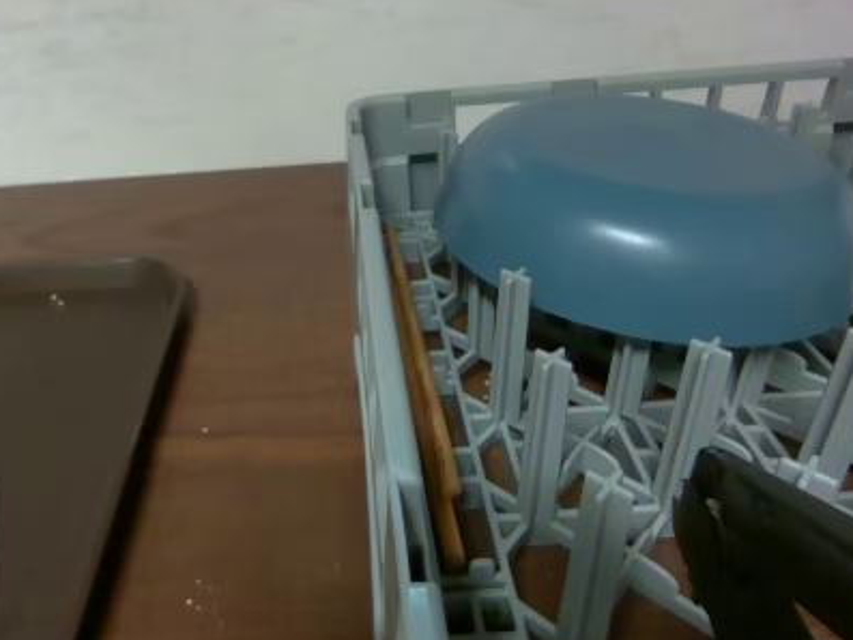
Robot self-check: advance 0.5 m in gripper direction; still short of the light-blue bowl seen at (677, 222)? (Y/N) N
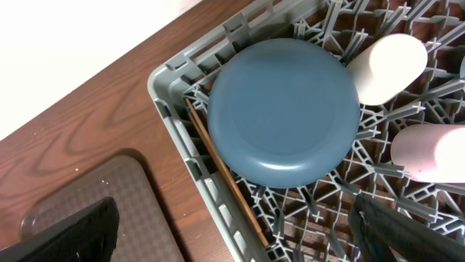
Robot self-check: advance 0.1 m in gripper direction; still short of the pink cup? (Y/N) Y
